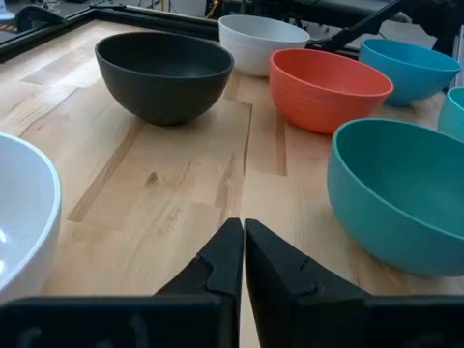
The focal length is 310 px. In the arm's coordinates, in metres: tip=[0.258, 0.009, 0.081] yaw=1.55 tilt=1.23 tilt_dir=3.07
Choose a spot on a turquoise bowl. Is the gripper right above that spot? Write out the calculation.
Turquoise bowl: at (429, 236)
Where the gripper would land: (212, 337)
Error right in the picture ≈ 0.128 m
Error up in the picture ≈ 0.051 m
Picture right, in the arm's axes = (cos(yaw), sin(yaw)) = (cos(1.55), sin(1.55)) = (0.021, 1.000)
Picture up, in the arm's axes = (-sin(yaw), cos(yaw)) = (-1.000, 0.021)
Move = error right × picture right + error up × picture up = 0.128 × (0.021, 1.000) + 0.051 × (-1.000, 0.021) = (-0.048, 0.129) m
New position = tip + move = (0.258, 0.009) + (-0.048, 0.129) = (0.210, 0.138) m
Length of the move = √((-0.048)² + 0.129²) = 0.138 m
Lined up (within 0.02 m)? 0.138 ≥ 0.02, so no
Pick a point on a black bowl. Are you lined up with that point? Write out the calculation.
Black bowl: at (169, 87)
Where the gripper would land: (212, 337)
Error right in the picture ≈ -0.046 m
Error up in the picture ≈ 0.210 m
Picture right, in the arm's axes = (cos(yaw), sin(yaw)) = (cos(1.55), sin(1.55)) = (0.021, 1.000)
Picture up, in the arm's axes = (-sin(yaw), cos(yaw)) = (-1.000, 0.021)
Move = error right × picture right + error up × picture up = -0.046 × (0.021, 1.000) + 0.210 × (-1.000, 0.021) = (-0.211, -0.042) m
New position = tip + move = (0.258, 0.009) + (-0.211, -0.042) = (0.047, -0.033) m
Length of the move = √((-0.211)² + (-0.042)²) = 0.215 m
Lined up (within 0.02 m)? 0.215 ≥ 0.02, so no
